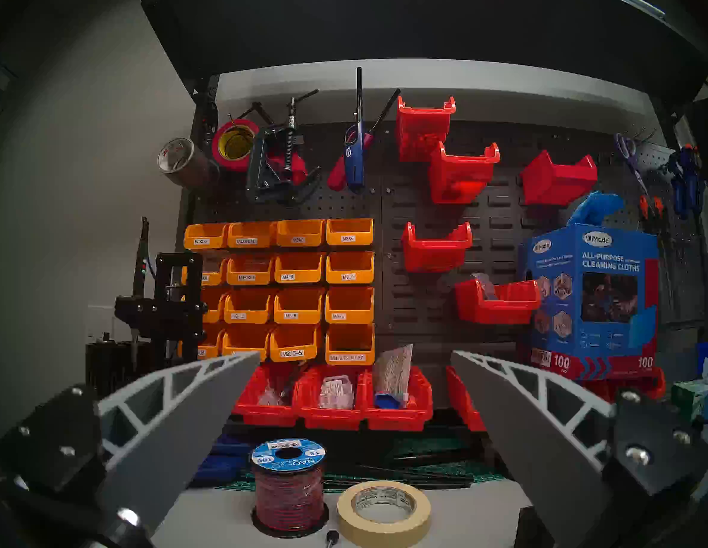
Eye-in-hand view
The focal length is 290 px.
Of the spot at pixel (177, 256) and the spot at pixel (295, 56), the more remote from the camera is the spot at pixel (295, 56).
Between the spot at pixel (196, 393) and the spot at pixel (471, 95), the one more in the foreground is the spot at pixel (196, 393).
From the look of it, the spot at pixel (490, 113) is 31.0 in from the camera.
